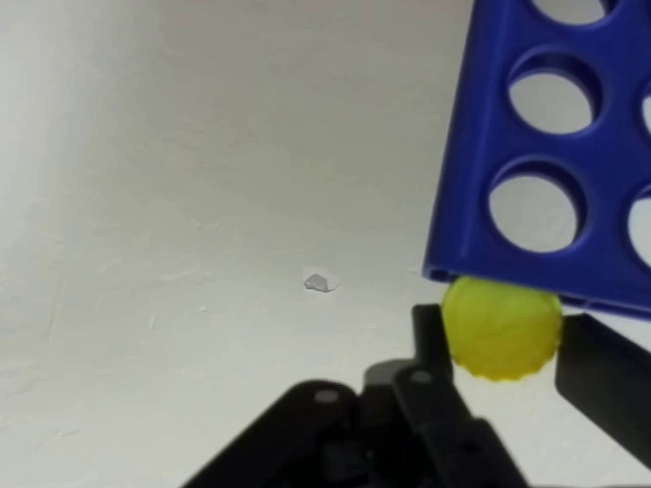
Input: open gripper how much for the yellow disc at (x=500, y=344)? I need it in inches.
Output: 1.2 in
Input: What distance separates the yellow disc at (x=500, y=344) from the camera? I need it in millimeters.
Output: 161 mm
